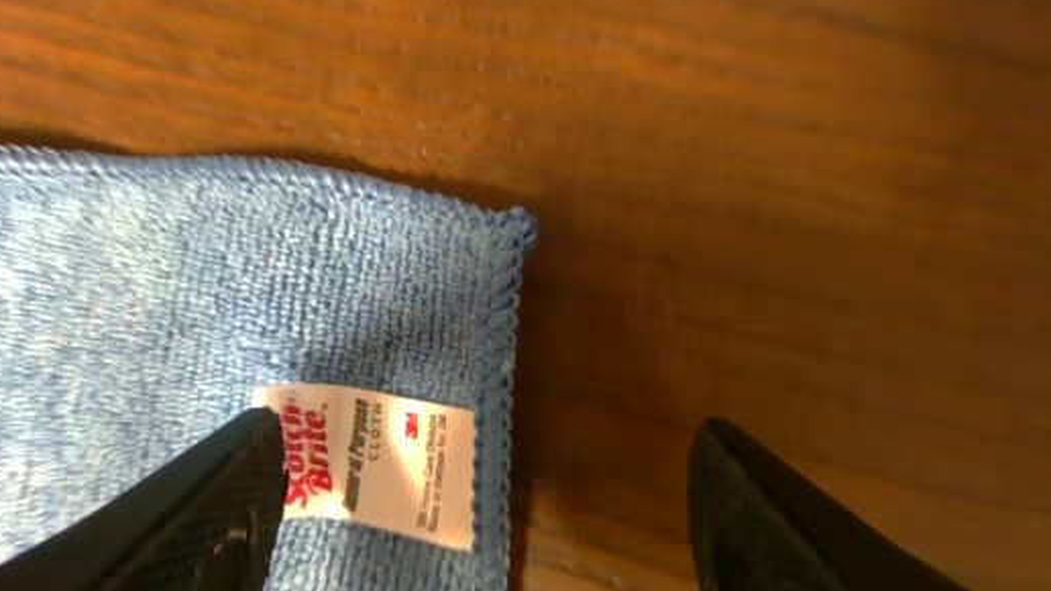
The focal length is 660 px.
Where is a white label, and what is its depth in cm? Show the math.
Position in the image: (375, 447)
Endpoints: (353, 520), (376, 392)
Size in pixels = sqrt((376 - 353)^2 + (520 - 392)^2) = 130 px
True size ≈ 2.1 cm
Depth = focal length * true size / size in pixels = 660 * 2.1 / 130 = 10.7 cm
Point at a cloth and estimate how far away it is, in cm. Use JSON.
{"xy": [86, 290], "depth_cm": 11.8}
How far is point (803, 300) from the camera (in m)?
0.102
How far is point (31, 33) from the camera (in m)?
0.127
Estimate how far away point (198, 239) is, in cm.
11.5
